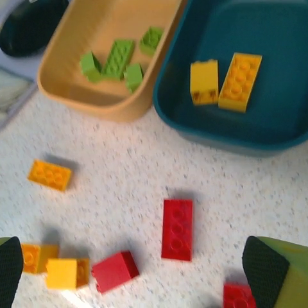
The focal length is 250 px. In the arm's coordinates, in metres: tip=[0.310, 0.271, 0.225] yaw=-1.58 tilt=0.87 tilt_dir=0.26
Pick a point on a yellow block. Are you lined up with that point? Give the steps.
Yellow block: pixel (62, 273)
Spot straight below the gripper: (187, 251)
Offset right in the image ≈ -0.140 m
Offset up in the image ≈ -0.021 m
Image right, in the arm's axes = (cos(yaw), sin(yaw)) = (cos(-1.58), sin(-1.58)) = (-0.009, -1.000)
Image up, in the arm's axes = (-sin(yaw), cos(yaw)) = (1.000, -0.009)
Move = offset right · image right + offset up · image up = -0.140 · (-0.009, -1.000) + (-0.021) · (1.000, -0.009) = (-0.020, 0.140) m
Goal = tip + move = (0.310, 0.271) + (-0.020, 0.140) = (0.290, 0.411) m
Length of the move = √((-0.020)² + 0.140²) = 0.141 m
Lined up (within 0.02 m)? 0.141 ≥ 0.02, so no
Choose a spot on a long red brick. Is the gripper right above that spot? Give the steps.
Long red brick: pixel (177, 229)
Spot straight below the gripper: (187, 251)
Offset right in the image ≈ -0.009 m
Offset up in the image ≈ 0.023 m
Image right, in the arm's axes = (cos(yaw), sin(yaw)) = (cos(-1.58), sin(-1.58)) = (-0.009, -1.000)
Image up, in the arm's axes = (-sin(yaw), cos(yaw)) = (1.000, -0.009)
Move = offset right · image right + offset up · image up = -0.009 · (-0.009, -1.000) + 0.023 · (1.000, -0.009) = (0.023, 0.009) m
Goal = tip + move = (0.310, 0.271) + (0.023, 0.009) = (0.333, 0.280) m
Length of the move = √(0.023² + 0.009²) = 0.025 m
Lined up (within 0.02 m)? 0.025 ≥ 0.02, so no
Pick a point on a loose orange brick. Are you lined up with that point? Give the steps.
Loose orange brick: pixel (51, 175)
Spot straight below the gripper: (187, 251)
Offset right in the image ≈ -0.173 m
Offset up in the image ≈ 0.098 m
Image right, in the arm's axes = (cos(yaw), sin(yaw)) = (cos(-1.58), sin(-1.58)) = (-0.009, -1.000)
Image up, in the arm's axes = (-sin(yaw), cos(yaw)) = (1.000, -0.009)
Move = offset right · image right + offset up · image up = -0.173 · (-0.009, -1.000) + 0.098 · (1.000, -0.009) = (0.100, 0.172) m
Goal = tip + move = (0.310, 0.271) + (0.100, 0.172) = (0.410, 0.443) m
Length of the move = √(0.100² + 0.172²) = 0.199 m
Lined up (within 0.02 m)? 0.199 ≥ 0.02, so no
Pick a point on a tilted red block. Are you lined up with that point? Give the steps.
Tilted red block: pixel (113, 270)
Spot straight below the gripper: (187, 251)
Offset right in the image ≈ -0.079 m
Offset up in the image ≈ -0.019 m
Image right, in the arm's axes = (cos(yaw), sin(yaw)) = (cos(-1.58), sin(-1.58)) = (-0.009, -1.000)
Image up, in the arm's axes = (-sin(yaw), cos(yaw)) = (1.000, -0.009)
Move = offset right · image right + offset up · image up = -0.079 · (-0.009, -1.000) + (-0.019) · (1.000, -0.009) = (-0.018, 0.079) m
Goal = tip + move = (0.310, 0.271) + (-0.018, 0.079) = (0.292, 0.350) m
Length of the move = √((-0.018)² + 0.079²) = 0.081 m
Lined up (within 0.02 m)? 0.081 ≥ 0.02, so no
